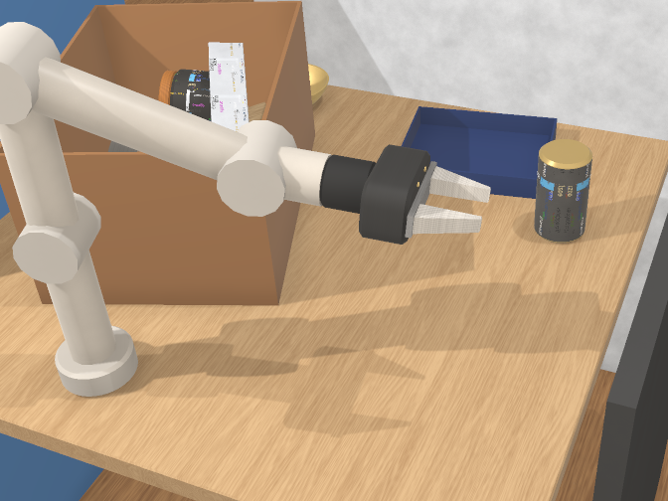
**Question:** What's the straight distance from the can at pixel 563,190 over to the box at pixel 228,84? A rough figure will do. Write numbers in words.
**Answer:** Forty-three centimetres

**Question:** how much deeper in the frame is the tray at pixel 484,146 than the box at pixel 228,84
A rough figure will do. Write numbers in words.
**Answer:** Twenty-four centimetres

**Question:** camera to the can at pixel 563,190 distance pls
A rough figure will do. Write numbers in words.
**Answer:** One hundred nineteen centimetres

